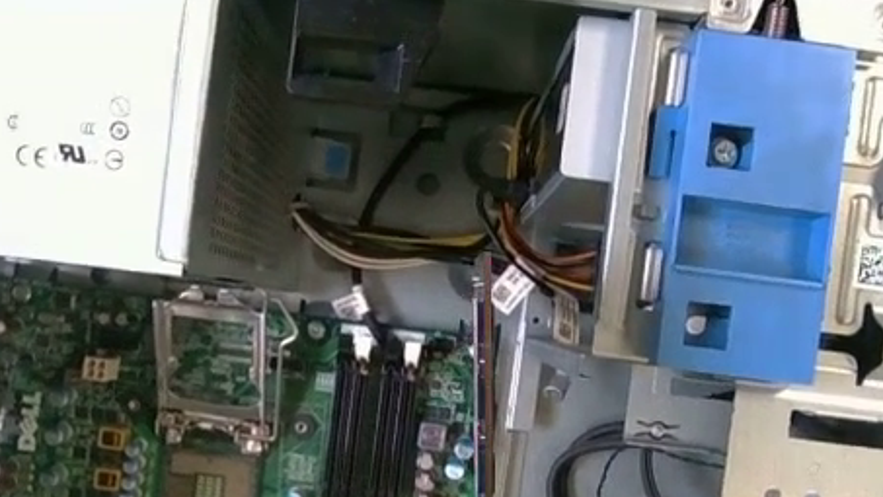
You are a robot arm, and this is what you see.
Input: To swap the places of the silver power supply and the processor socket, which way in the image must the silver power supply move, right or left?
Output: right
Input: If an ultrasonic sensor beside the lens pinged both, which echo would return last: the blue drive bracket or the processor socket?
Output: the processor socket
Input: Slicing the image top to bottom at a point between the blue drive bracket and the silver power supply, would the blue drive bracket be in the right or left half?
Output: right
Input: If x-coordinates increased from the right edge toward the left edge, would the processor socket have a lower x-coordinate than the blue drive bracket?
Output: no
